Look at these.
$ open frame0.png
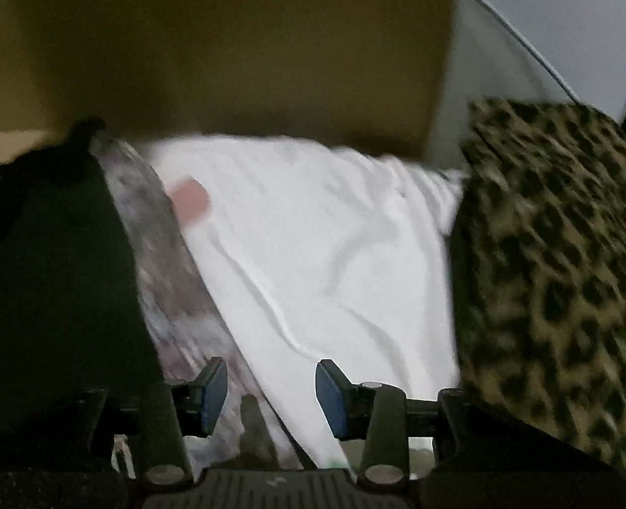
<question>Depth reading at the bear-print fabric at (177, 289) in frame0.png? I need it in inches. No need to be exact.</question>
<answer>8 inches</answer>
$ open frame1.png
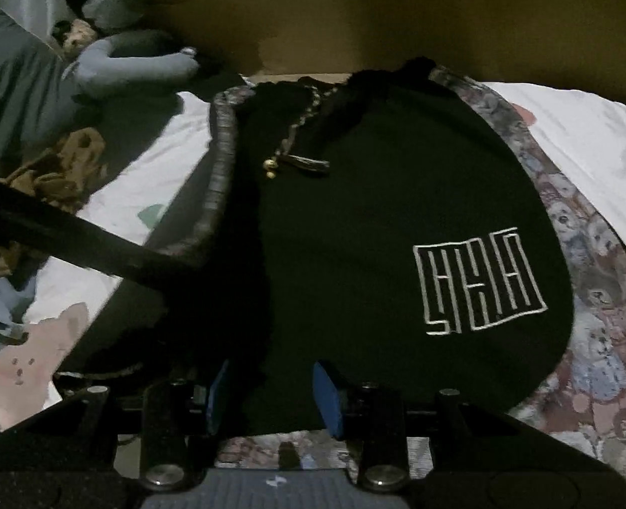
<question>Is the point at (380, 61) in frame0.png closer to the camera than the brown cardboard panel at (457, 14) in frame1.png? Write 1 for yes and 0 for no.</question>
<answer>1</answer>
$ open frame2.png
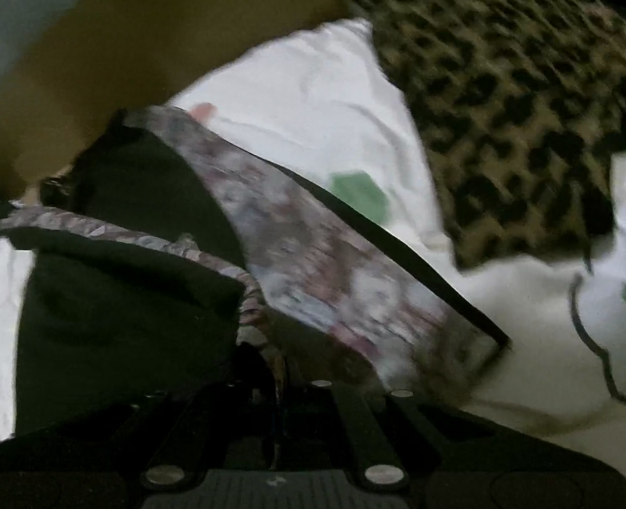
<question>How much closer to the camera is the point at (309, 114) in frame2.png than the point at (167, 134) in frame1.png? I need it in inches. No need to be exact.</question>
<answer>11 inches</answer>
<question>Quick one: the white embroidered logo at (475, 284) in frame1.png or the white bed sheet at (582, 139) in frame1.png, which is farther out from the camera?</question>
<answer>the white bed sheet</answer>
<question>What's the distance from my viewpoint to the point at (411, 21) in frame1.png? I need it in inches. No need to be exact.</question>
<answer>17 inches</answer>
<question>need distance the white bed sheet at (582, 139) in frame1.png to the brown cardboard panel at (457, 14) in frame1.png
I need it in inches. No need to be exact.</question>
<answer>9 inches</answer>
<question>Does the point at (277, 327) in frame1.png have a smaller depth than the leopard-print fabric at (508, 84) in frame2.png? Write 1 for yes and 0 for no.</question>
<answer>0</answer>
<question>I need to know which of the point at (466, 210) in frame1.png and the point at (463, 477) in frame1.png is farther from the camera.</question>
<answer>the point at (466, 210) in frame1.png</answer>
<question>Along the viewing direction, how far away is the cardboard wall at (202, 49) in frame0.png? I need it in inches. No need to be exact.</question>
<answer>11 inches</answer>
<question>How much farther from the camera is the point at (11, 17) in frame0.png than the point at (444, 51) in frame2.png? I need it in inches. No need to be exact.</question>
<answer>3 inches</answer>
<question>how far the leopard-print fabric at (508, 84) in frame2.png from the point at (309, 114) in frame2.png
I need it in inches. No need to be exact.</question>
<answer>6 inches</answer>
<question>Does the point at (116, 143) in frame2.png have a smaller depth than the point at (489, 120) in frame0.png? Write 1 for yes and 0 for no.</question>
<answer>0</answer>
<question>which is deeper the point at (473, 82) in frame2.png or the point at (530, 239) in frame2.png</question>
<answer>the point at (473, 82) in frame2.png</answer>
